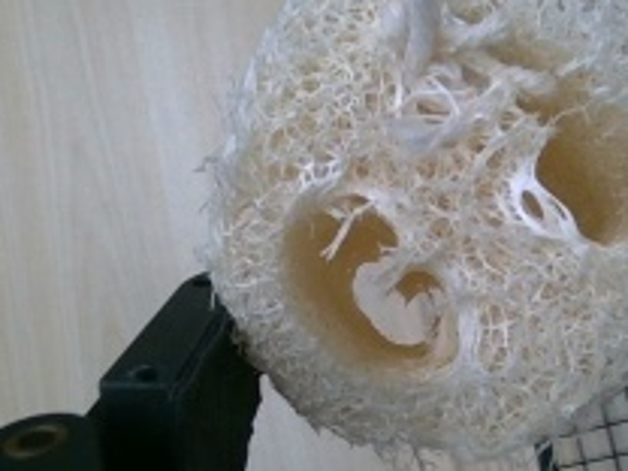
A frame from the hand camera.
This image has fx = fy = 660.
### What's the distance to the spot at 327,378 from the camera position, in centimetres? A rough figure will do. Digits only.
8

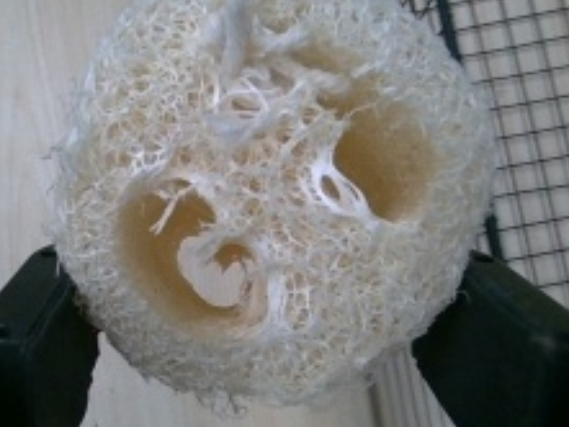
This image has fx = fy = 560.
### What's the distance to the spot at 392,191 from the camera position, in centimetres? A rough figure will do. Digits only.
8

